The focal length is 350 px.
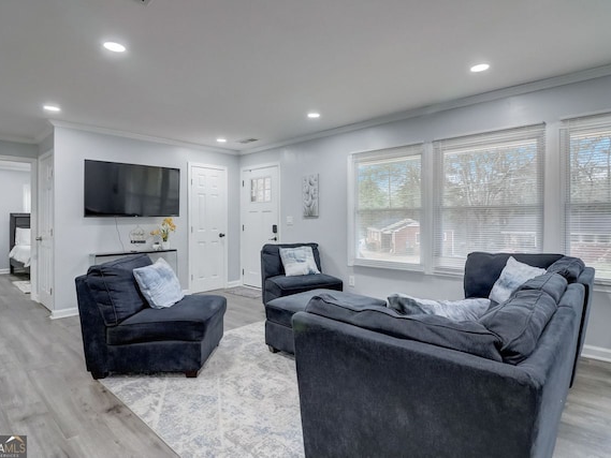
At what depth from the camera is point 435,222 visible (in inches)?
153

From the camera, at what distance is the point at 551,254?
296 cm

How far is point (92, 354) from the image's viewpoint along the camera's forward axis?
257cm

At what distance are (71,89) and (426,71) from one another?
10.7ft

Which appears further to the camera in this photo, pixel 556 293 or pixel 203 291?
pixel 203 291

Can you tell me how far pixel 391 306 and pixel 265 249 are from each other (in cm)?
309

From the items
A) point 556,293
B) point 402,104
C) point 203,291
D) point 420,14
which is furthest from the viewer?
point 203,291

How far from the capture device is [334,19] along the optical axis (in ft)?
7.17

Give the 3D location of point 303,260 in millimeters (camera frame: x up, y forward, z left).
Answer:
(-406, 4515, 28)

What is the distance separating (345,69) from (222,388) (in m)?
2.68

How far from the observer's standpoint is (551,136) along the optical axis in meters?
3.16

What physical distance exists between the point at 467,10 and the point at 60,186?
15.3 feet

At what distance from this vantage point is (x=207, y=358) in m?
2.92

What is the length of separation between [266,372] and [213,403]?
0.53 meters

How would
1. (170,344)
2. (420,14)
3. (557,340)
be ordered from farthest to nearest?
(170,344)
(420,14)
(557,340)

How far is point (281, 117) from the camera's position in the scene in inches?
167

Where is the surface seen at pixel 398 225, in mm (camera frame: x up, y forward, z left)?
(38, 4220, -1134)

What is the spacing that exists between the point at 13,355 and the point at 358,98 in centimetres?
404

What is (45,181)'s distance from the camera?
15.8 feet

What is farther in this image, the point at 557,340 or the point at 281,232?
the point at 281,232

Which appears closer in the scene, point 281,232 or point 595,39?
point 595,39

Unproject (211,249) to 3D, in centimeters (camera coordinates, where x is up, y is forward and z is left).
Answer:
(-34, 582, 159)

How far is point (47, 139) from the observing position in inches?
185
